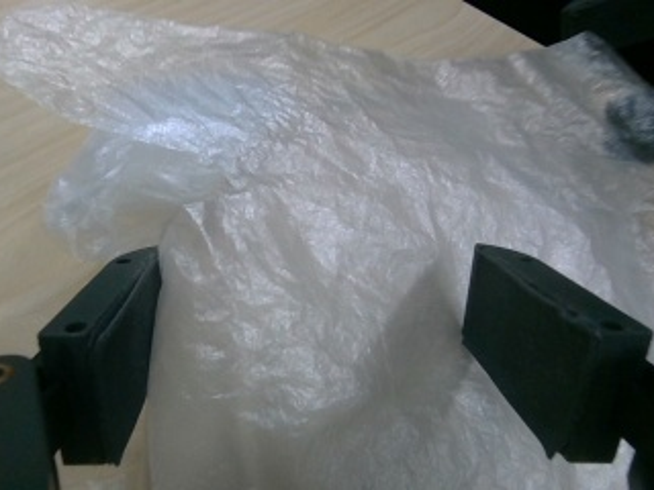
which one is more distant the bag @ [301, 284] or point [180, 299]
The bag @ [301, 284]
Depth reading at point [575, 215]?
0.178 m
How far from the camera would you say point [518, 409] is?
0.093 m
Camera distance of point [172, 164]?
0.164 m
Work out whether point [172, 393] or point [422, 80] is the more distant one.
Point [422, 80]
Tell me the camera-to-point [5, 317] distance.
0.130 m
